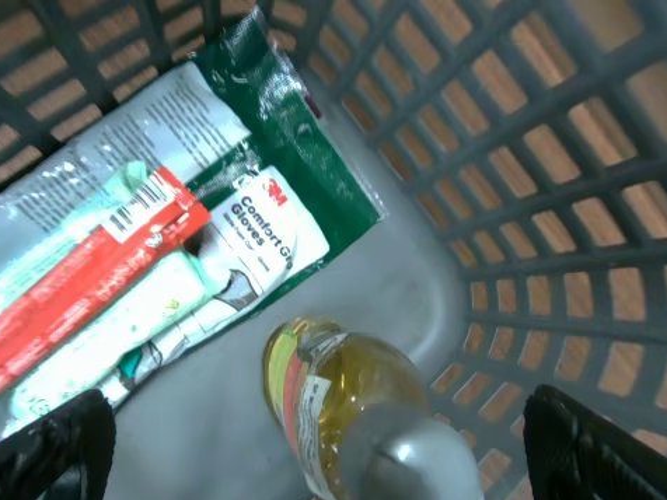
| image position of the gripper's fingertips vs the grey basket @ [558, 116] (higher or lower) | Lower |
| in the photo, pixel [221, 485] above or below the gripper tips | Below |
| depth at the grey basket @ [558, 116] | 16.2 cm |
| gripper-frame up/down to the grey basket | Up by 4.5 cm |
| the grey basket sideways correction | Right by 8.6 cm |
